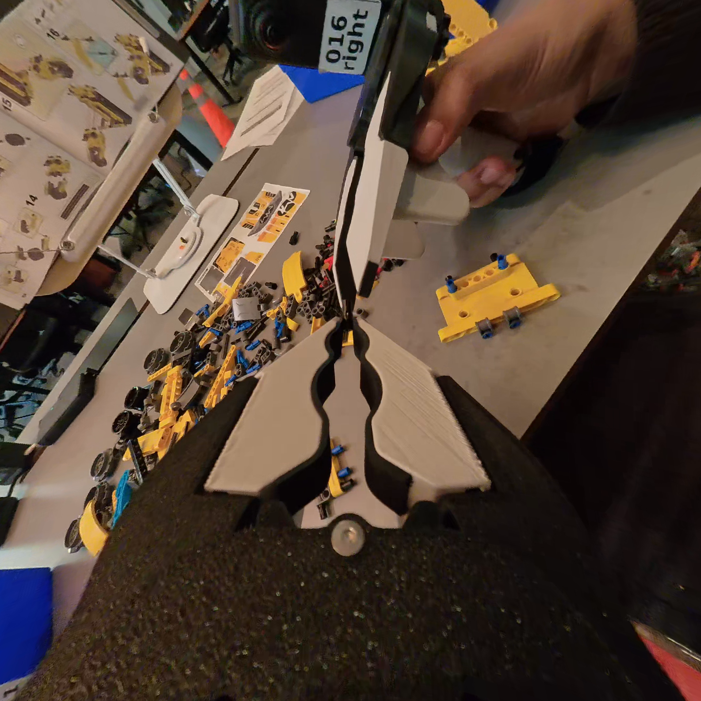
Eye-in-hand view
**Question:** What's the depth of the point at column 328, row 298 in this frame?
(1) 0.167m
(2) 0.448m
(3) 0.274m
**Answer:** (3)

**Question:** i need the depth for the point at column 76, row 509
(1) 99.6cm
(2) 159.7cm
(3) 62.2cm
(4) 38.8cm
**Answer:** (4)

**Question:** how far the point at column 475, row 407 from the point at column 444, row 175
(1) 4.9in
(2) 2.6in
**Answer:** (1)

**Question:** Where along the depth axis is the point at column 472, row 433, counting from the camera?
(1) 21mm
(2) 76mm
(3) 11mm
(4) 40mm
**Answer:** (2)

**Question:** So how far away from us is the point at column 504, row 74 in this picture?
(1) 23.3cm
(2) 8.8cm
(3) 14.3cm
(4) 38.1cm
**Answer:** (3)

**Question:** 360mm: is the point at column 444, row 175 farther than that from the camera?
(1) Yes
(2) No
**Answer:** (2)

